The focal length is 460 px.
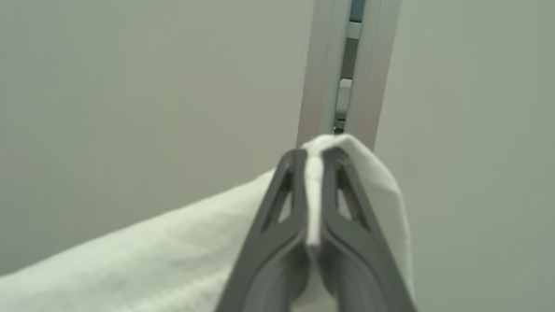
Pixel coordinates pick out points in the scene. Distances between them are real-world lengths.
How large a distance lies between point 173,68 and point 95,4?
0.354ft

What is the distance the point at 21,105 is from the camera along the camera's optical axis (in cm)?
53.1

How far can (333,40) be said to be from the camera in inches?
16.79

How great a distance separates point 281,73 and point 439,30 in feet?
0.54

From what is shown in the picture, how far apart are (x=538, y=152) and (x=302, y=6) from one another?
28.0 cm

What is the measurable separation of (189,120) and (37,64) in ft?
0.60

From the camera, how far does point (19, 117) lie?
53.5 centimetres

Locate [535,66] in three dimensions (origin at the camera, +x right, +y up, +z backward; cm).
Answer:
(25.1, 8.6, -43.0)

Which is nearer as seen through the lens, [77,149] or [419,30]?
[419,30]

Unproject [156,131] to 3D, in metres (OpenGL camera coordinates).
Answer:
(-0.133, 0.028, -0.515)

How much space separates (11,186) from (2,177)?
1.6cm

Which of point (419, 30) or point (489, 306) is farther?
point (489, 306)

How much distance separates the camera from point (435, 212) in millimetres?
484

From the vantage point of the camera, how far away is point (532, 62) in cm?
43.0

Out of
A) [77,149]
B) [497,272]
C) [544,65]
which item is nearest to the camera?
[544,65]

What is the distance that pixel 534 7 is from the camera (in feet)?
1.37

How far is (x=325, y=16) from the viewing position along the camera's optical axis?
425 millimetres

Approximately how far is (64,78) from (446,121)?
415mm

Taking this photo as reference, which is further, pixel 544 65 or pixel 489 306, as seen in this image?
pixel 489 306

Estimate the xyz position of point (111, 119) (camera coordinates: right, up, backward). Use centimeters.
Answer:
(-18.4, 4.1, -51.9)

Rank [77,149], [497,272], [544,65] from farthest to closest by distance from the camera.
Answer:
1. [77,149]
2. [497,272]
3. [544,65]

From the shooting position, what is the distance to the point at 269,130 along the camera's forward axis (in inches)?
19.50

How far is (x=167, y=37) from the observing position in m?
0.49
